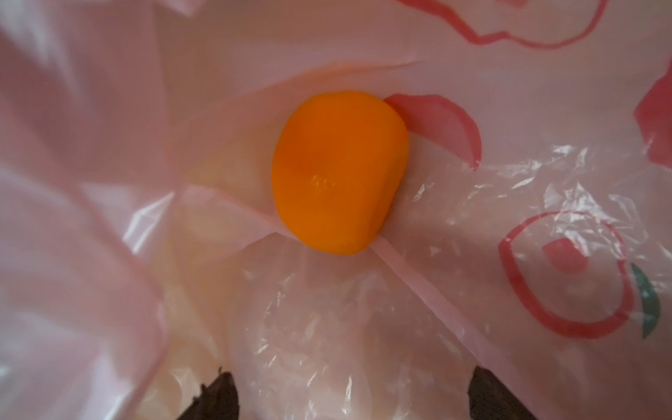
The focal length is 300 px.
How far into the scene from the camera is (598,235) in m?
0.122

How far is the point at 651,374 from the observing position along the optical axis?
103mm

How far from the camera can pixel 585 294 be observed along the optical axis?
0.120 m

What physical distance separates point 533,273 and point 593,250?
25 mm

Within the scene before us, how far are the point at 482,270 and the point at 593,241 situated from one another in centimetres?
4.7

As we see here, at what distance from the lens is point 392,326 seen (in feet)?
0.515

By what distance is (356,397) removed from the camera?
156 millimetres

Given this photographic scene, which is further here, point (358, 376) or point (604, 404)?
point (358, 376)

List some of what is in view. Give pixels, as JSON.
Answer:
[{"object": "film", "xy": [74, 232]}]

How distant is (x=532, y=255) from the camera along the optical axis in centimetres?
13.3

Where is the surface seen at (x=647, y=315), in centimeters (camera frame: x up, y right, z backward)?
(-3.8, 12.1, -10.8)

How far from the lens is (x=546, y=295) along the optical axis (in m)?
0.126

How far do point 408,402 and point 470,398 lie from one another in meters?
0.049

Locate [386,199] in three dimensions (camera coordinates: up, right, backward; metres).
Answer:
(0.005, 0.027, -0.154)

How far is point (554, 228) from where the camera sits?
0.131m

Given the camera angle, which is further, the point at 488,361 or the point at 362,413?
the point at 362,413

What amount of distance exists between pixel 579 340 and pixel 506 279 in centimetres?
3.5

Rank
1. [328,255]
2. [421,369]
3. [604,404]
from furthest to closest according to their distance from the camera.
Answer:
[328,255], [421,369], [604,404]
